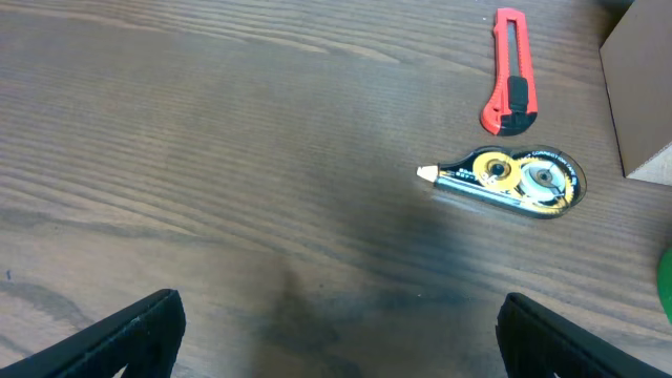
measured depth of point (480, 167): 23 cm
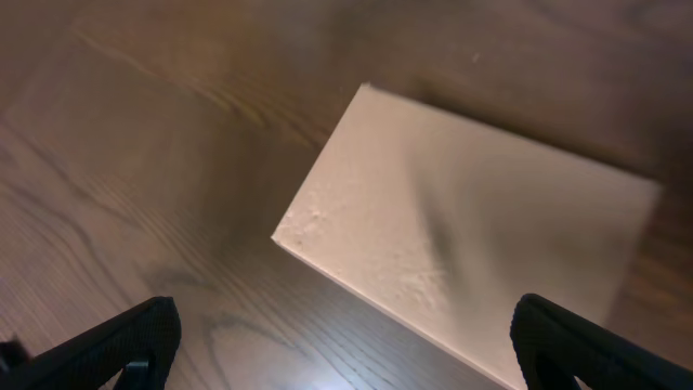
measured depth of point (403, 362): 29 cm
